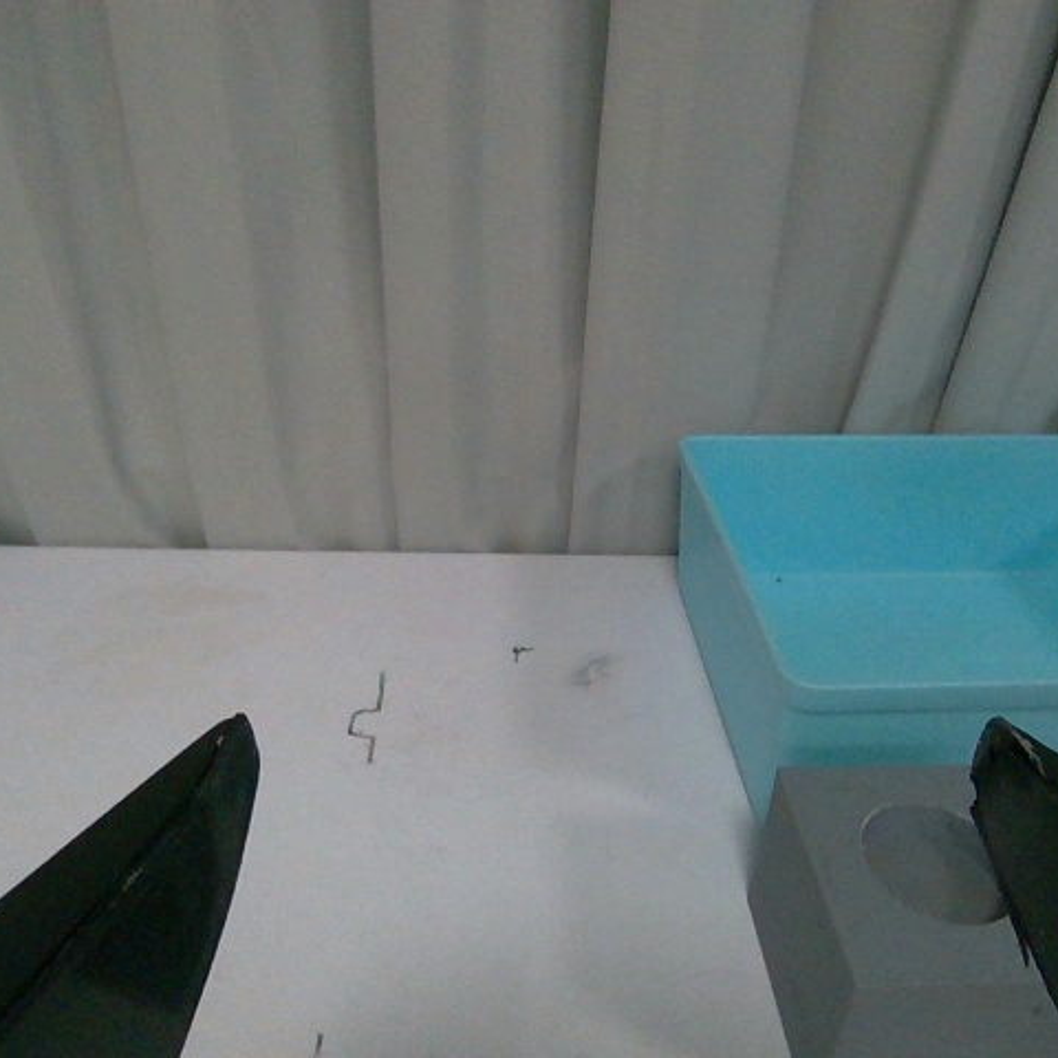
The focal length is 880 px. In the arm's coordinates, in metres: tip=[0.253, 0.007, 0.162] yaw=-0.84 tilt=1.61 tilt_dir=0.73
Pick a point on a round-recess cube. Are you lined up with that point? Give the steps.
Round-recess cube: pixel (907, 926)
Going straight down, the gripper lands: below the image
Offset right in the image ≈ 0.120 m
Offset up in the image ≈ 0.109 m
Image right, in the arm's axes = (cos(yaw), sin(yaw)) = (cos(-0.84), sin(-0.84)) = (0.667, -0.745)
Image up, in the arm's axes = (-sin(yaw), cos(yaw)) = (0.745, 0.667)
Move = offset right · image right + offset up · image up = 0.120 · (0.667, -0.745) + 0.109 · (0.745, 0.667) = (0.161, -0.017) m
Goal = tip + move = (0.253, 0.007) + (0.161, -0.017) = (0.414, -0.010) m
Distance to move = √(0.161² + (-0.017)²) = 0.162 m
Lined up (within 0.02 m)? 0.162 ≥ 0.02, so no
